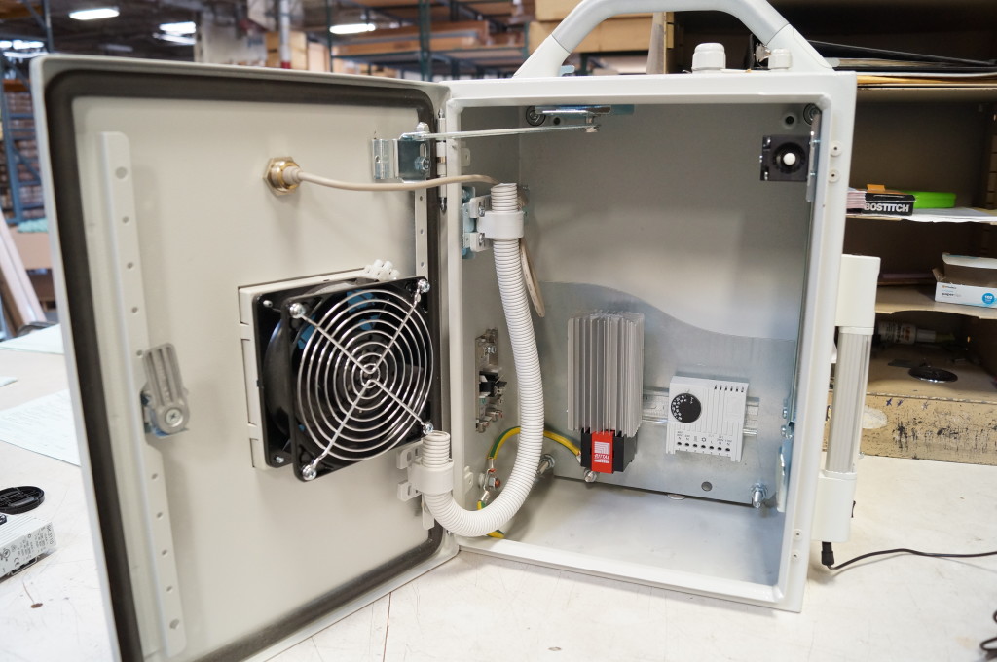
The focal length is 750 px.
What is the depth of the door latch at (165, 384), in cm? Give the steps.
Endpoints: (156, 346), (170, 436)
True span ≈ 5.2 cm
Apparent span = √((170 - 156)² + (436 - 346)²) = 91 px
Distance = focal length × true span / apparent span = 750 × 5.2 / 91 = 42.9 cm
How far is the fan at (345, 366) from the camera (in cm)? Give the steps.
Endpoints: (336, 281), (335, 470)
True span ≈ 13.0 cm
Apparent span = √((336 - 335)² + (470 - 281)²) = 189 px
Distance = focal length × true span / apparent span = 750 × 13.0 / 189 = 51.6 cm
